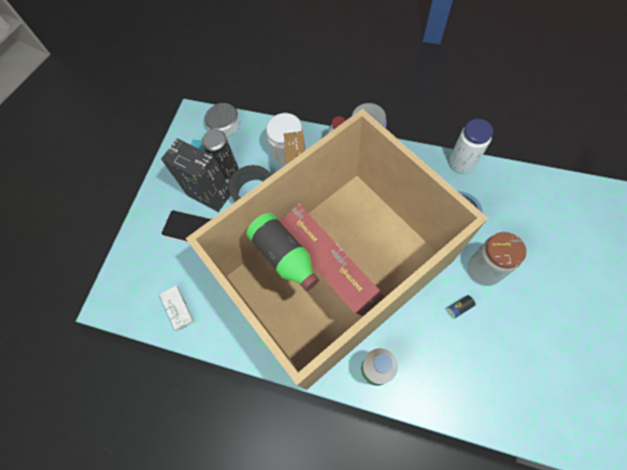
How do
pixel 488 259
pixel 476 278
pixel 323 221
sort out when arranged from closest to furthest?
pixel 488 259, pixel 476 278, pixel 323 221

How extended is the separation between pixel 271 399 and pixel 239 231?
79.6 centimetres

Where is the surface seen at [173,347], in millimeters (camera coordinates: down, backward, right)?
(232, -840, -287)

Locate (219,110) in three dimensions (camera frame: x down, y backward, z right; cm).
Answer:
(-31.2, -102.3, -23.4)

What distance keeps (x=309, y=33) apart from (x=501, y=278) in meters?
1.61

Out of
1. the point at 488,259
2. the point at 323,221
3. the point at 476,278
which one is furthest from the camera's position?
the point at 323,221

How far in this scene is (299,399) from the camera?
135.2 centimetres

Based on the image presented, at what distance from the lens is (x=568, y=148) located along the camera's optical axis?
165.4 centimetres

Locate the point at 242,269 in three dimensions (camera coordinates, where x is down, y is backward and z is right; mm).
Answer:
(75, -894, -155)

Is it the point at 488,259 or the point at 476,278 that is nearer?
the point at 488,259

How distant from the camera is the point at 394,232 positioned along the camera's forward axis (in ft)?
2.98

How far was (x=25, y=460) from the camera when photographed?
4.333 ft

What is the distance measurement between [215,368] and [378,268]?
80.1cm

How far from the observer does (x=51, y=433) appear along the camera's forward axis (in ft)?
4.42

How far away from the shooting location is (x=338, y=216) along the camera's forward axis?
93.0 centimetres

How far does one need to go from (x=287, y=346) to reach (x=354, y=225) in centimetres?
29.9

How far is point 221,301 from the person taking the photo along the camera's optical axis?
2.862 ft

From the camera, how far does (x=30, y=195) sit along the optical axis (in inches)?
67.15

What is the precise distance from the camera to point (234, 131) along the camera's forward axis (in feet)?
3.38

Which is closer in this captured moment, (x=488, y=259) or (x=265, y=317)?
(x=488, y=259)

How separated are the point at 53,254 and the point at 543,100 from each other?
6.864ft

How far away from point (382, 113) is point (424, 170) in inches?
8.22
